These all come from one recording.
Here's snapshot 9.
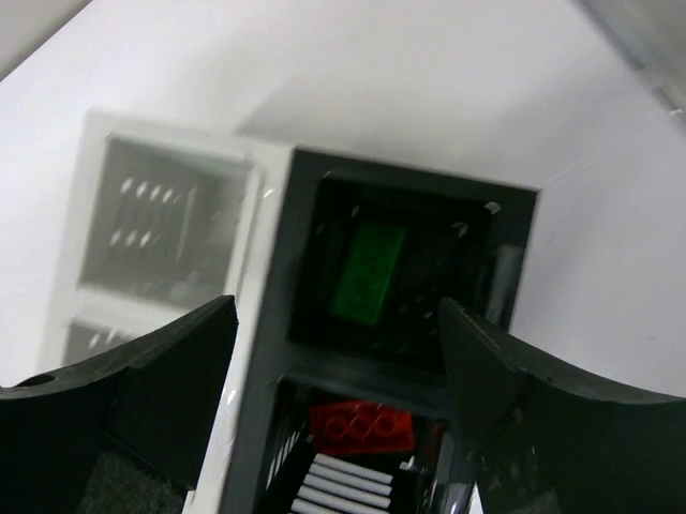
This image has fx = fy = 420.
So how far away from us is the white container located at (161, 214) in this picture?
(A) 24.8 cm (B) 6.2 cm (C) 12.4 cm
(A) 24.8 cm
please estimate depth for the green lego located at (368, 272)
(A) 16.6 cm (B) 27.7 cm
(B) 27.7 cm
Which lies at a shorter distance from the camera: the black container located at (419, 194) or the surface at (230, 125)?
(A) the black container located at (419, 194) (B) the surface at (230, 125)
(A) the black container located at (419, 194)
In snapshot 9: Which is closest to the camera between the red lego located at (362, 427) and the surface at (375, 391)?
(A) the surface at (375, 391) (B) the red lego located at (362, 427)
(A) the surface at (375, 391)
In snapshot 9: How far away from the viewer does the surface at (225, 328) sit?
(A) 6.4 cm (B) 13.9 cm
(B) 13.9 cm
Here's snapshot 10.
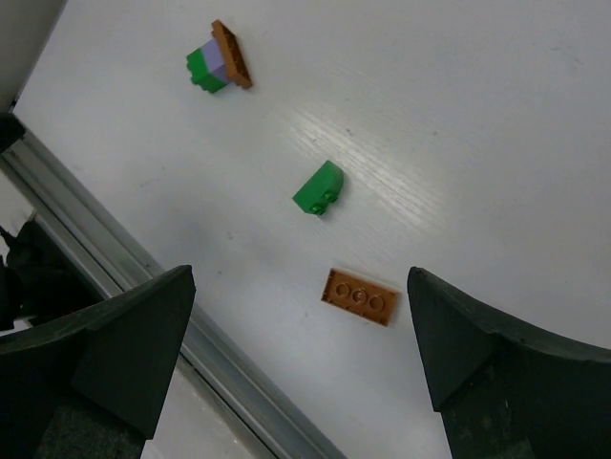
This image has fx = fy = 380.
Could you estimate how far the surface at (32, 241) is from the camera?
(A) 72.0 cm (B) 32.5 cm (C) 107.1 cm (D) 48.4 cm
(D) 48.4 cm
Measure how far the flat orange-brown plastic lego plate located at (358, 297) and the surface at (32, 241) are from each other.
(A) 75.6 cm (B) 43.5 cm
(B) 43.5 cm
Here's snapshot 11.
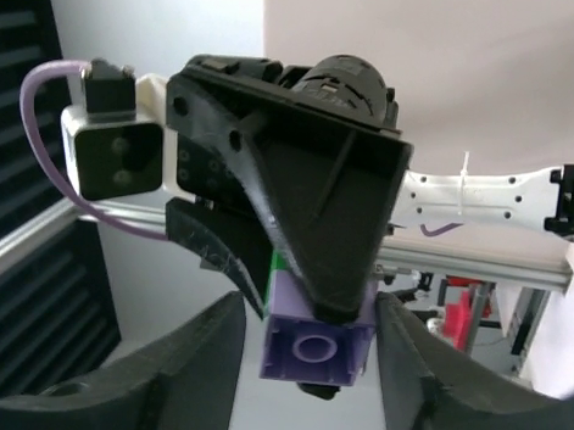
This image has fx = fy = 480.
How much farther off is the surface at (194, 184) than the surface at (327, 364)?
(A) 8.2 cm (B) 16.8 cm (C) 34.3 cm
(A) 8.2 cm
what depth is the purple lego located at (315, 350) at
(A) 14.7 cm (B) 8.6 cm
(A) 14.7 cm
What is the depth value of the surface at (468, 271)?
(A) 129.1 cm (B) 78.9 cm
(B) 78.9 cm
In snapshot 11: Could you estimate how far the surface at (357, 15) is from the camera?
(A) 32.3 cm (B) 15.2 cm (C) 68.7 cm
(C) 68.7 cm
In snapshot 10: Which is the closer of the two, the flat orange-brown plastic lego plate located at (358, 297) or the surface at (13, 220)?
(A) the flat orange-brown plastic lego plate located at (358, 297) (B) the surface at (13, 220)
(A) the flat orange-brown plastic lego plate located at (358, 297)
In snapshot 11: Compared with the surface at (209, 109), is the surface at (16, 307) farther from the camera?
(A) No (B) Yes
(B) Yes
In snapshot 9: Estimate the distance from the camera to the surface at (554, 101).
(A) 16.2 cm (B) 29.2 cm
(B) 29.2 cm
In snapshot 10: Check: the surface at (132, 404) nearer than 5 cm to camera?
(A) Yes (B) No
(B) No
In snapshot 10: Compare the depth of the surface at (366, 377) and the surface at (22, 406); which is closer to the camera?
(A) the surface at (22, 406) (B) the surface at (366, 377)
(A) the surface at (22, 406)
